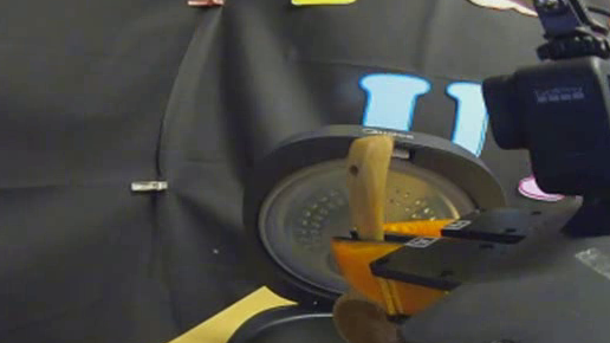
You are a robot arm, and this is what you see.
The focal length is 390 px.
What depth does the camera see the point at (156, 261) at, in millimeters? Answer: 1110
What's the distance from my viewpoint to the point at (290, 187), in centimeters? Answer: 32
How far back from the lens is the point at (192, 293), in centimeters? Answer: 112
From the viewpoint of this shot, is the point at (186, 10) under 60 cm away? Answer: No
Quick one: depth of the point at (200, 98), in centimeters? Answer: 103
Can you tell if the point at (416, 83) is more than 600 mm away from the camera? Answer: Yes
